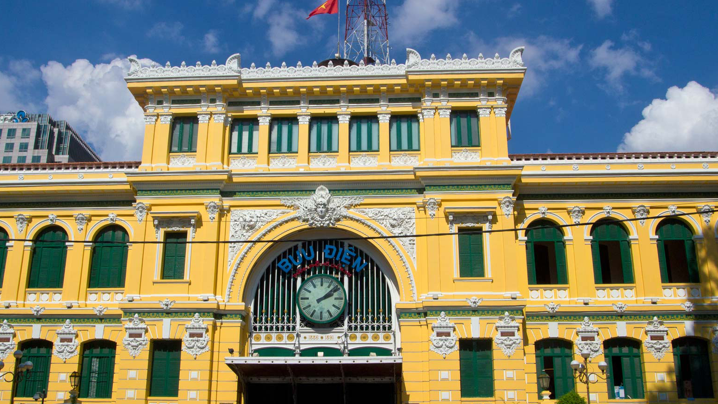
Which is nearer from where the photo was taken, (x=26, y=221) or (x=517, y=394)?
(x=517, y=394)

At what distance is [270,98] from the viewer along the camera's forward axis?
3428cm

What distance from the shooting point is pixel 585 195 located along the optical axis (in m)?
33.7

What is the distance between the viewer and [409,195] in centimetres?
3229

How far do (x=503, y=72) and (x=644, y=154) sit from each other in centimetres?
824

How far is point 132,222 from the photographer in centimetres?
3423

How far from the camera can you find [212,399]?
30.0 m

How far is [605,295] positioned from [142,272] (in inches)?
804

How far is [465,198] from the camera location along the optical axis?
3164 centimetres

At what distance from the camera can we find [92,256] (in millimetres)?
34203

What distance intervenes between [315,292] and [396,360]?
5.47 meters

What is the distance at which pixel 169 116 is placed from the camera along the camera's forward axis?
34030 mm

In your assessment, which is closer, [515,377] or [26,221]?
[515,377]

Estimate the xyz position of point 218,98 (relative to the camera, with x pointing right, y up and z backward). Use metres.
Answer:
(-6.51, 4.76, -33.98)

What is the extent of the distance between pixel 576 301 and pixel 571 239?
2805mm

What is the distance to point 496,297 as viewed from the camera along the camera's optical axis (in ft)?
99.0

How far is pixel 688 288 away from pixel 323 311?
16.1 m

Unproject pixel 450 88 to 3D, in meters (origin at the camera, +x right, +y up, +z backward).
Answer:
(4.16, 5.17, -33.56)

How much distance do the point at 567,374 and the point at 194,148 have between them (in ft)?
63.8

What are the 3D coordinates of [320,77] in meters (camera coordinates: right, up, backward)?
(-1.76, 5.71, -33.80)
